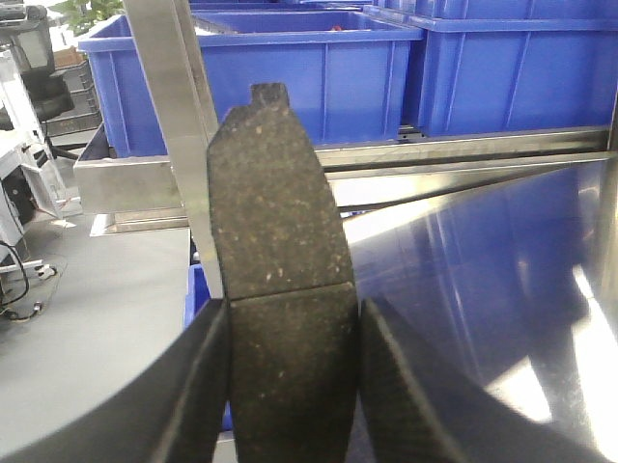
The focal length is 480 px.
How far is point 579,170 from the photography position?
2.228 ft

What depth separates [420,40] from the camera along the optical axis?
709mm

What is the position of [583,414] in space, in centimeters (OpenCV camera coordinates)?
(19.4, 13.9, 32.8)

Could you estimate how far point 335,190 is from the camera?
2.134 feet

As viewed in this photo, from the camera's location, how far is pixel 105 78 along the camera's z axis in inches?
24.71

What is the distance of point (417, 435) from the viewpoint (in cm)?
7.3

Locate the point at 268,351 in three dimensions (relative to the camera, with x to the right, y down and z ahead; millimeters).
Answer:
(-7, 33, 111)

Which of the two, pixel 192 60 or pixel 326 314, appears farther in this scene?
pixel 192 60

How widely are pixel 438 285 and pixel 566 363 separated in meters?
0.13

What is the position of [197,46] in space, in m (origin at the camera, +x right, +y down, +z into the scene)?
(-0.108, -0.176, 0.511)

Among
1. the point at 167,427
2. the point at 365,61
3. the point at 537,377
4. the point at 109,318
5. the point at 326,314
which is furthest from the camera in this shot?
the point at 109,318

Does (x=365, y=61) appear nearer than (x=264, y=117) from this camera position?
No

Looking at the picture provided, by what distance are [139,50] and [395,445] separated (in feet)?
1.65

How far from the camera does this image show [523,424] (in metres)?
0.07

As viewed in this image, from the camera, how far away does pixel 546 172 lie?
69.0cm

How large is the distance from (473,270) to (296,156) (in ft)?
1.38

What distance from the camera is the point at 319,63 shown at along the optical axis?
677 millimetres

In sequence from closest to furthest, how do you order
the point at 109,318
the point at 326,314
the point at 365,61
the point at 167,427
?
the point at 167,427, the point at 326,314, the point at 365,61, the point at 109,318

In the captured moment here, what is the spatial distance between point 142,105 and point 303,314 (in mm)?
599

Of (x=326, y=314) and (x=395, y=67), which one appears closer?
(x=326, y=314)

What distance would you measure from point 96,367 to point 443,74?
4.828 ft

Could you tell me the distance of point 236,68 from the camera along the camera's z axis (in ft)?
2.15

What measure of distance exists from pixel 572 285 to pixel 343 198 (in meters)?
0.29
